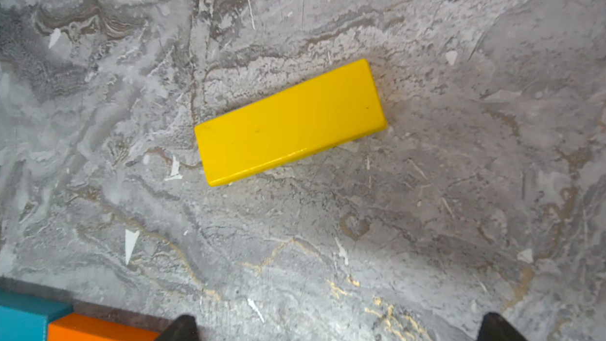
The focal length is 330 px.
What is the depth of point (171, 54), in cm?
18.6
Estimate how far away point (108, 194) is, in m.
0.194
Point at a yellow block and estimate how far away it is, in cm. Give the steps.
Location: (326, 112)
Edges: (200, 154), (377, 92)
Size in the image = √((377 − 200)² + (154 − 92)²) = 188 px
Physical size ≈ 9.1 cm
Depth = focal length × physical size ÷ size in the image = 330 × 9.1 ÷ 188 = 16.0 cm
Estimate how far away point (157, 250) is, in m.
0.184
